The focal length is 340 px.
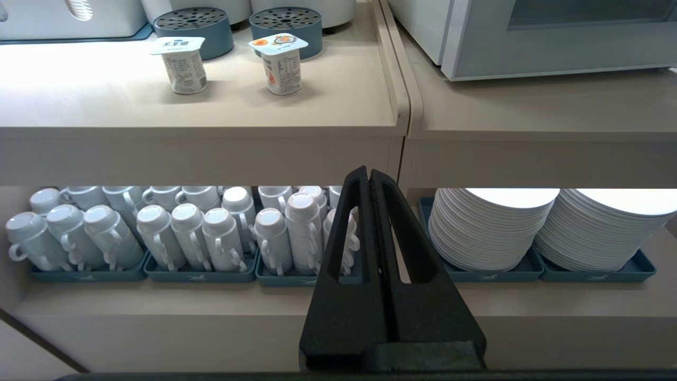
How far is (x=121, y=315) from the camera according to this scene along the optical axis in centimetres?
79.0

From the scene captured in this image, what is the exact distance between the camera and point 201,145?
17.35 inches

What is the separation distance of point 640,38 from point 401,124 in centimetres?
38.0

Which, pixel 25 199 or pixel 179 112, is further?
pixel 25 199

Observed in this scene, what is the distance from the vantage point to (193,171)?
1.555ft

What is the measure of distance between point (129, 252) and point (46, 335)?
306 mm

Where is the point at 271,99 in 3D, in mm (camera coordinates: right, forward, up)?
(-91, 472, 129)

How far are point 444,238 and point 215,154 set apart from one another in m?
0.59

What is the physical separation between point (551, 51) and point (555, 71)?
35mm

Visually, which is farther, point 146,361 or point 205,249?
point 146,361

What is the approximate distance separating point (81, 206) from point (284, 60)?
0.67 metres

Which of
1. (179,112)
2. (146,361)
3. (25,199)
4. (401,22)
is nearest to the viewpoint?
(179,112)

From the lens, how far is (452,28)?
18.36 inches

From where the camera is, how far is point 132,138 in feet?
1.42

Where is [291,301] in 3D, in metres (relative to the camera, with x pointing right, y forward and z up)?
(-0.108, 0.806, -0.250)

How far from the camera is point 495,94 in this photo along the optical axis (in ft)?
1.59

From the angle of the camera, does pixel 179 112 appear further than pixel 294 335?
No

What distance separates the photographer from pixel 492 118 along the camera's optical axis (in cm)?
43.9

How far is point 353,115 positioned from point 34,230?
0.77m

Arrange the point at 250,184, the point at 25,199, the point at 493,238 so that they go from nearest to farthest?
the point at 250,184 < the point at 493,238 < the point at 25,199

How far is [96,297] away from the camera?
32.08 inches

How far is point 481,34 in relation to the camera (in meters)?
0.45

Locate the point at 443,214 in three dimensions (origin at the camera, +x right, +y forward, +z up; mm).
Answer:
(248, 811, -47)
